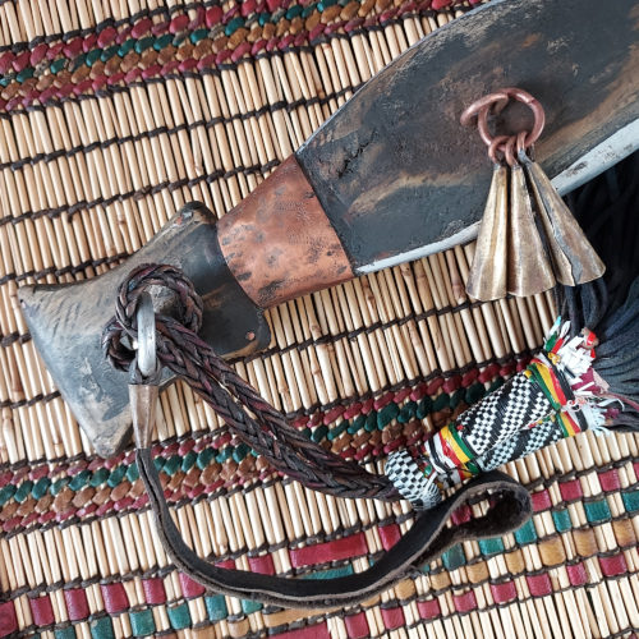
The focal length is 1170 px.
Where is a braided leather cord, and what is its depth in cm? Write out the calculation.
Pixel: (230, 390)
Endpoints: (120, 293), (394, 500)
Size in the image = sqrt((394 - 120)**2 + (500 - 293)**2) = 343 px
Physical size ~ 10.3 cm
Distance = focal length * physical size / size in the image = 1170 * 10.3 / 343 = 35.1 cm
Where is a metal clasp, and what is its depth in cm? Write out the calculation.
Pixel: (145, 375)
Endpoints: (142, 447), (147, 293)
Size in the image = sqrt((147 - 142)**2 + (447 - 293)**2) = 154 px
Physical size ~ 4.4 cm
Distance = focal length * physical size / size in the image = 1170 * 4.4 / 154 = 33.4 cm
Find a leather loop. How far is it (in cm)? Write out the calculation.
Pixel: (355, 583)
Endpoints: (175, 564), (524, 522)
Size in the image = sqrt((524 - 175)**2 + (564 - 522)**2) = 352 px
Physical size ~ 11.0 cm
Distance = focal length * physical size / size in the image = 1170 * 11.0 / 352 = 36.6 cm
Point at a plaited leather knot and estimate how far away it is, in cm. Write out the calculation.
Pixel: (129, 304)
Endpoints: (102, 350), (187, 279)
Size in the image = sqrt((187 - 102)**2 + (350 - 279)**2) = 111 px
Physical size ~ 3.2 cm
Distance = focal length * physical size / size in the image = 1170 * 3.2 / 111 = 33.7 cm
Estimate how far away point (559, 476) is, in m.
0.404
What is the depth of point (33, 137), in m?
0.416
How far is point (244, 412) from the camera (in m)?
0.352
